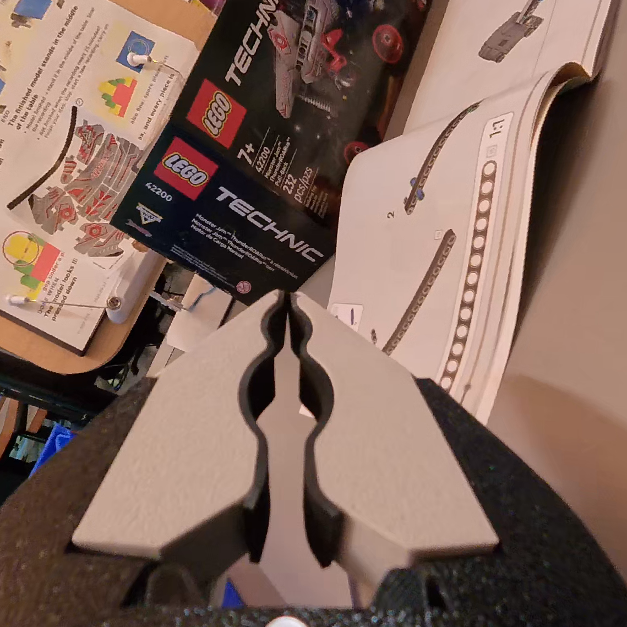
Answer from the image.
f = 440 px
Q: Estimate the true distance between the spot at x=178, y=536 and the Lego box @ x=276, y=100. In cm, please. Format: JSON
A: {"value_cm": 29}
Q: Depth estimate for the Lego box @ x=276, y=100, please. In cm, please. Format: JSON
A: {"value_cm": 30}
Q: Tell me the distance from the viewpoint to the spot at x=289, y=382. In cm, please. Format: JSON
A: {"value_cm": 30}
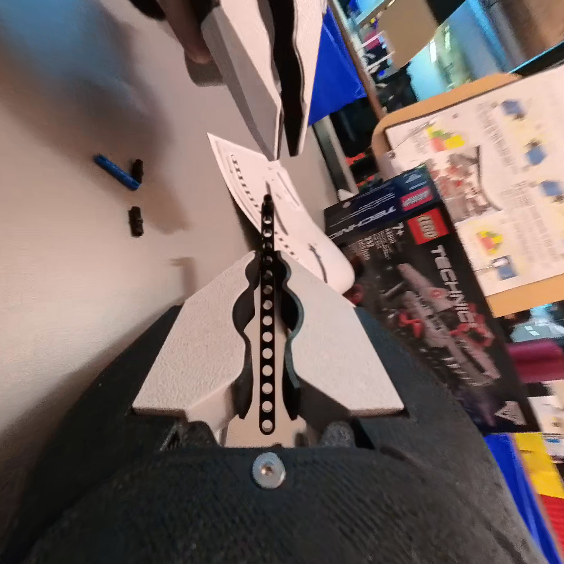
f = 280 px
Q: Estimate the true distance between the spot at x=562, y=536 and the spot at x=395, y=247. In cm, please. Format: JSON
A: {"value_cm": 211}
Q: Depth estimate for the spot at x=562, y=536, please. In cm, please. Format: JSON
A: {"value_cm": 145}
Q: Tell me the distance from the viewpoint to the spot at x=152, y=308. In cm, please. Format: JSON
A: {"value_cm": 14}
